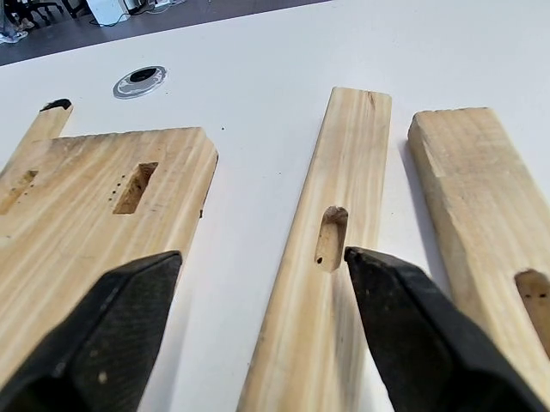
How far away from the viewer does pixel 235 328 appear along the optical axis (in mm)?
121

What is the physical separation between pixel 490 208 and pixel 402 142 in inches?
2.81

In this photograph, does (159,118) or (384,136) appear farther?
(159,118)

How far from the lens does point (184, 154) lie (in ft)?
0.525

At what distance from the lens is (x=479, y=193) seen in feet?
0.394

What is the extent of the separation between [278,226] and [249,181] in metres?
0.043

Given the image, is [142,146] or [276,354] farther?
[142,146]

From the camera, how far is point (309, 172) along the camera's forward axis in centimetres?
14.6

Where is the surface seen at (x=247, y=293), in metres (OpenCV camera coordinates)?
(-0.011, 0.032, 0.130)

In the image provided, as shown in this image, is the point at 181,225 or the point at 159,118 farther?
the point at 159,118

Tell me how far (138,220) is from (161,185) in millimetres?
24

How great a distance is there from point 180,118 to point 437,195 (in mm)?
207

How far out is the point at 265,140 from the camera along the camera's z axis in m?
0.193

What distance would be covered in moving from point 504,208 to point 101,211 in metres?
0.198

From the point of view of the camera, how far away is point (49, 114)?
0.259 meters

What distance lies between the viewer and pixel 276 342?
0.098 meters

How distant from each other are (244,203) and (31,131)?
0.766ft

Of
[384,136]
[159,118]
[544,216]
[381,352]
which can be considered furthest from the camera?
[159,118]

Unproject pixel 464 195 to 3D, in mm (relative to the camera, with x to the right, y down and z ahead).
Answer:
(90, -16, 121)

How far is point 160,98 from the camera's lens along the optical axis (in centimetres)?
25.1

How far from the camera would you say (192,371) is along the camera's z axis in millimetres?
113

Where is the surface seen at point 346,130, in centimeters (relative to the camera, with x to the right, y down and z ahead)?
(4.8, -6.2, 16.2)

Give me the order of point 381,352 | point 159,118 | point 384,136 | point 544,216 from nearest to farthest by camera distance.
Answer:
point 381,352 < point 544,216 < point 384,136 < point 159,118
